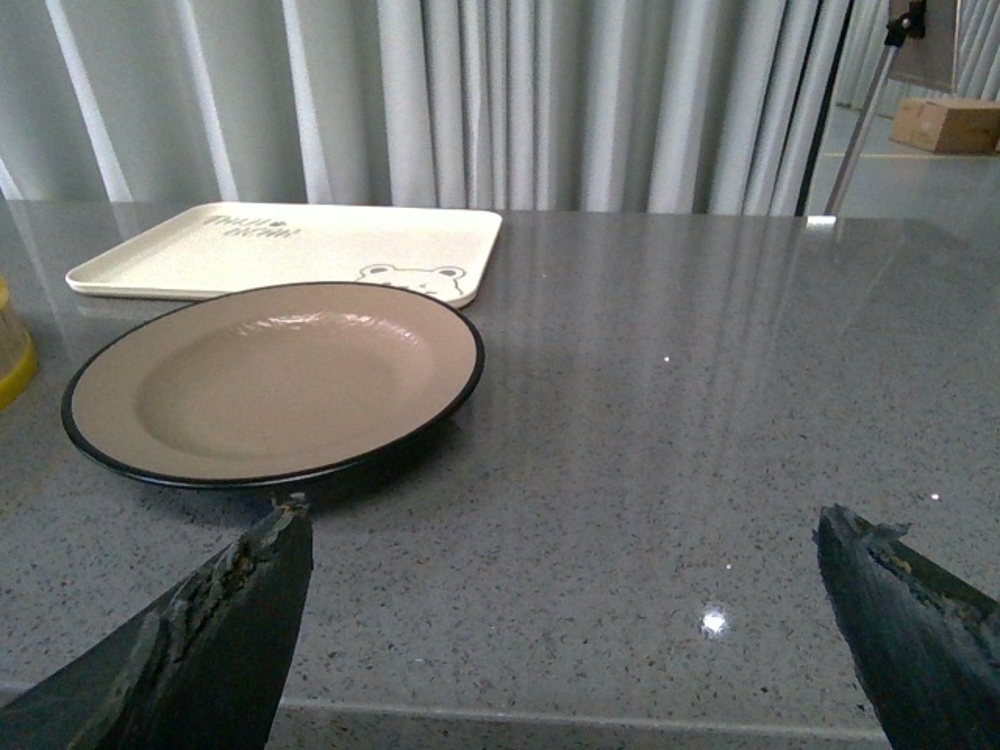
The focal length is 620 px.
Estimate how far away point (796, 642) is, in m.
0.246
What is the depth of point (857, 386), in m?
0.421
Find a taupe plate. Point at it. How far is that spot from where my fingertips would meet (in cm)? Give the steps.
Where the fingertips would meet: pixel (549, 522), depth ~ 10.0 cm
Taupe plate: pixel (275, 383), depth ~ 38.9 cm
Forward = object depth - fingertip depth = 38.9 - 10.0 = 28.9 cm
Right of the fingertips ~ -14.9 cm
Down from the fingertips ~ -2.2 cm
Total distance = sqrt(forward**2 + right**2 + down**2) = sqrt(28.9**2 + (-14.9)**2 + (-2.2)**2) = 32.6 cm
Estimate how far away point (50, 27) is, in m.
0.740
